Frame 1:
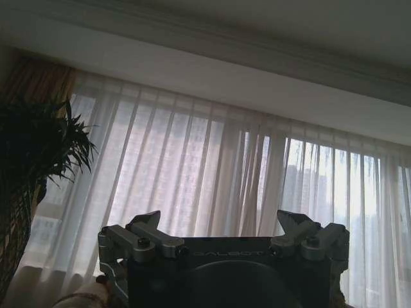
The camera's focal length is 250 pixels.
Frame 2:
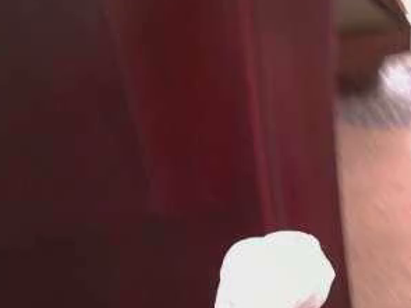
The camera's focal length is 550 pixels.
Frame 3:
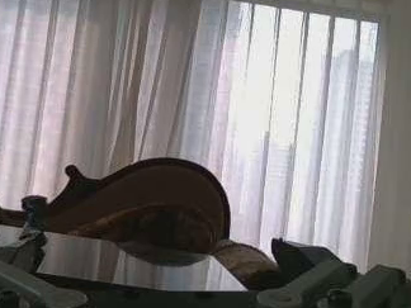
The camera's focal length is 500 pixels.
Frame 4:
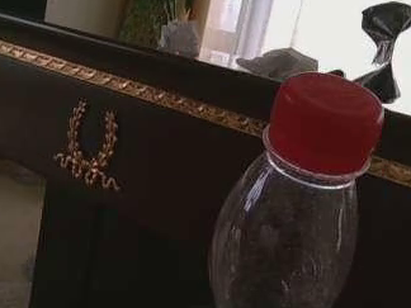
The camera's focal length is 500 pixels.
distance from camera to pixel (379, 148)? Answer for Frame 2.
3.8 feet.
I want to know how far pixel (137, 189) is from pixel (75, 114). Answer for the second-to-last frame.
2.8 feet.
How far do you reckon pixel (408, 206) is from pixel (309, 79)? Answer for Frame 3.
3.7 feet.
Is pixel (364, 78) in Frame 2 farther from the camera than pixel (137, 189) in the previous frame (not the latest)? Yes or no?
No.
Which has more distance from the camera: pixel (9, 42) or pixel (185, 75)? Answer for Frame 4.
Pixel (9, 42).
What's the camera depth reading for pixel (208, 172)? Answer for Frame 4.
1.3 feet.
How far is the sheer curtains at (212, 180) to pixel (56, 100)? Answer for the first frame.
5.3 feet.
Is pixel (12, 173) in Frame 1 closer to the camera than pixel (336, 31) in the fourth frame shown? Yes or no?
Yes.
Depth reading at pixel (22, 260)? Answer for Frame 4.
5.8 feet.
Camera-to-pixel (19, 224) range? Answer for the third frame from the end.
2.7 feet.
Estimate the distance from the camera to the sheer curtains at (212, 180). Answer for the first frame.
8.3 feet.
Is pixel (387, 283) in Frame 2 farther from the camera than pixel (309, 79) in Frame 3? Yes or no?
No.
